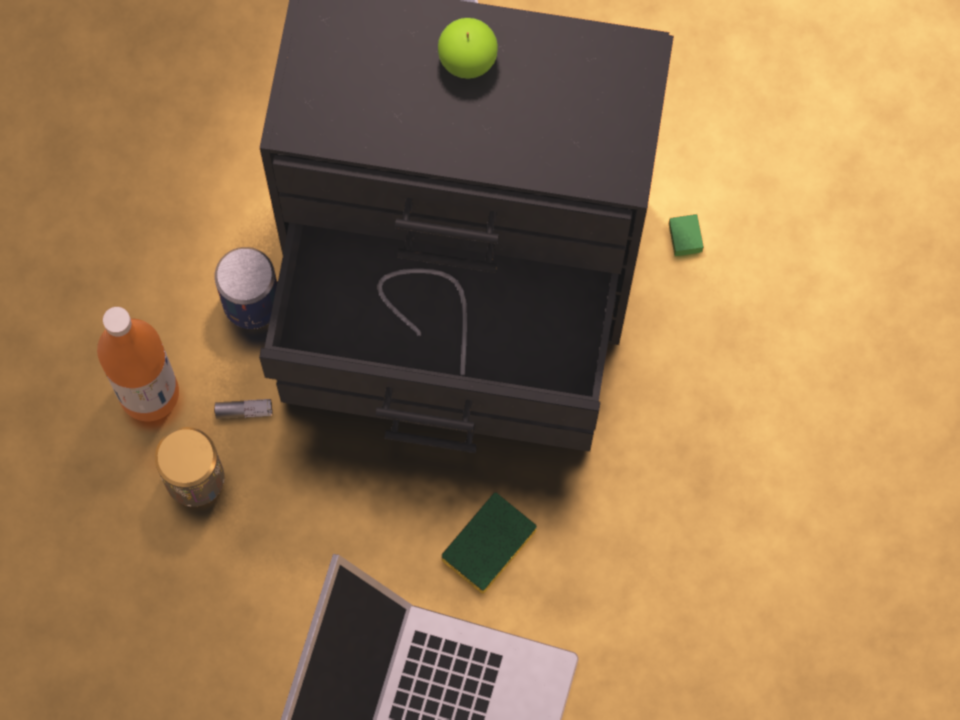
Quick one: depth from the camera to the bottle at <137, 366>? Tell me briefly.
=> Around 2.88 m.
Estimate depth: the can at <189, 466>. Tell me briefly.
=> 2.94 m from the camera.
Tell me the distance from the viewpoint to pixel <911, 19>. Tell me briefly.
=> It's roughly 3.23 m from the lens.
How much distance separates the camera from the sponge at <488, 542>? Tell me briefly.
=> The depth is 3.00 m.
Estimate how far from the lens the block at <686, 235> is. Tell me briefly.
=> 3.13 m from the camera.
